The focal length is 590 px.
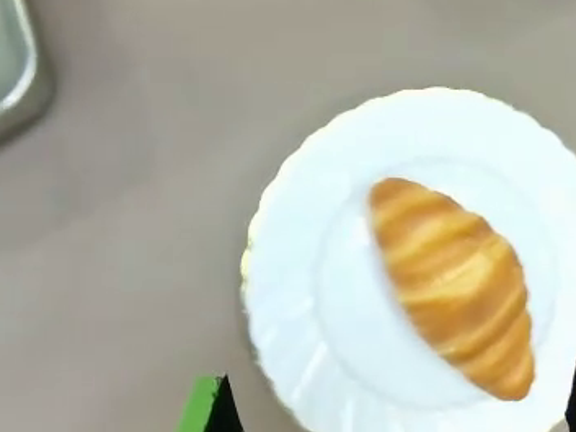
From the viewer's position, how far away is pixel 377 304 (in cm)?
32.8

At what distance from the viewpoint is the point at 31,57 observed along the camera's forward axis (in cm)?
28.3

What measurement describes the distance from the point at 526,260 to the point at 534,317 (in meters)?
0.035

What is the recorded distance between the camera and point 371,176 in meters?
0.329

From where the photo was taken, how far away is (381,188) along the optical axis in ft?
1.040

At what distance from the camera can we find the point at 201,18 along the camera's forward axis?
0.342 meters

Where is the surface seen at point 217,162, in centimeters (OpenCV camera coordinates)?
(-4.0, -3.1, 33.7)

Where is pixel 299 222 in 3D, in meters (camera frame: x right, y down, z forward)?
(0.006, 0.004, 0.325)

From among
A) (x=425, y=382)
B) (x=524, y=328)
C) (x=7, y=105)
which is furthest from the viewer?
(x=425, y=382)

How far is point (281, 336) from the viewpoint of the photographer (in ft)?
1.051

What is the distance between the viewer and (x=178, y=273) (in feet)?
1.092

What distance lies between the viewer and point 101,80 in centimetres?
33.9

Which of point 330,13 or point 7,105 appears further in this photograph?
point 330,13

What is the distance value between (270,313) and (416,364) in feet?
0.293

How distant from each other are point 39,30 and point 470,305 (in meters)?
0.302

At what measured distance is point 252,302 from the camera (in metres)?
0.319

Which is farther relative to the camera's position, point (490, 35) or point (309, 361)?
point (490, 35)

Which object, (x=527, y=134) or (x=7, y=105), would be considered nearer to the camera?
(x=7, y=105)

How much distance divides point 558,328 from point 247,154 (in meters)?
0.212

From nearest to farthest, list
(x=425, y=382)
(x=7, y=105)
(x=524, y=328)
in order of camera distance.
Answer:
(x=7, y=105), (x=524, y=328), (x=425, y=382)

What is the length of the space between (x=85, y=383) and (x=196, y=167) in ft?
0.471

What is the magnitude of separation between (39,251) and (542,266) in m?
0.299

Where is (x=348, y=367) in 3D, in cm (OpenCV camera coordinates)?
(3.3, 8.5, 32.4)
